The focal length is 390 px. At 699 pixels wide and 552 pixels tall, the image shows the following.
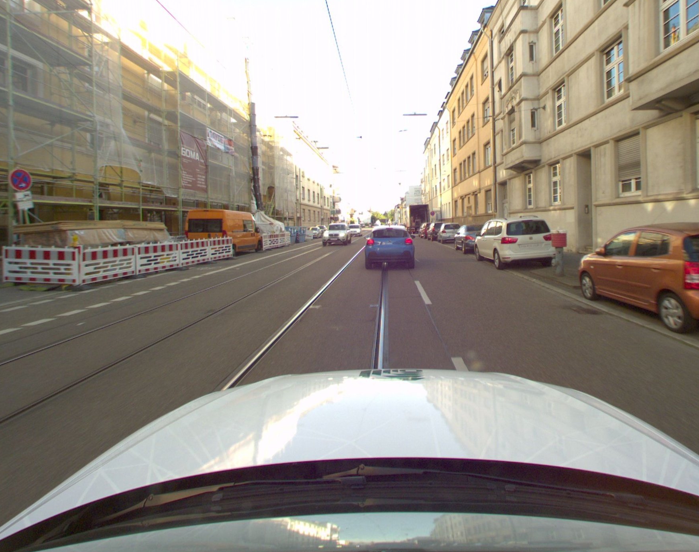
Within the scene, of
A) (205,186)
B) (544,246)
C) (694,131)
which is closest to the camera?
(694,131)

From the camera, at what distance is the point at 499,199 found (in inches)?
987

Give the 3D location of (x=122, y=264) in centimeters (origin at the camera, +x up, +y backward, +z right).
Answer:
(45, -1348, -733)

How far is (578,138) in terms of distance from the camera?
13.9 m

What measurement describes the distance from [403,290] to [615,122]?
9.44 metres

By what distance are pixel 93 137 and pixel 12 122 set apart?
296 cm

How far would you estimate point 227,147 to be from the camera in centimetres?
2554

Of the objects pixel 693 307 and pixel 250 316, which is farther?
pixel 250 316

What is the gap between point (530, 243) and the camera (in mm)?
11833

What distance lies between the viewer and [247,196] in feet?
96.9

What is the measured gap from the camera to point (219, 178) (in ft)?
89.3

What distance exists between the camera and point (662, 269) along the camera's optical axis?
17.1 feet

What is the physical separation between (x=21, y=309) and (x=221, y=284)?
3.94m

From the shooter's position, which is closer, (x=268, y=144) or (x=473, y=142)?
(x=473, y=142)

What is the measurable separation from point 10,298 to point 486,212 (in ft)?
88.0

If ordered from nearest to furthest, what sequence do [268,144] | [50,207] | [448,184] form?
1. [50,207]
2. [268,144]
3. [448,184]

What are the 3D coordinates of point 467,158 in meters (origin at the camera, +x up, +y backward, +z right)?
(10.58, -33.55, 10.93)

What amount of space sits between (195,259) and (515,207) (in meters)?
17.3

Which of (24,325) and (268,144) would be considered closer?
(24,325)

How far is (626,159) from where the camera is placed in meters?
11.3

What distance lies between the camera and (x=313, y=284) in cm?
1032

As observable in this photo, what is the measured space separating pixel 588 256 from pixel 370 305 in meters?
4.49

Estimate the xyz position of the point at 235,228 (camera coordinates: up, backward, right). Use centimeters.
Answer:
(245, -2022, -571)
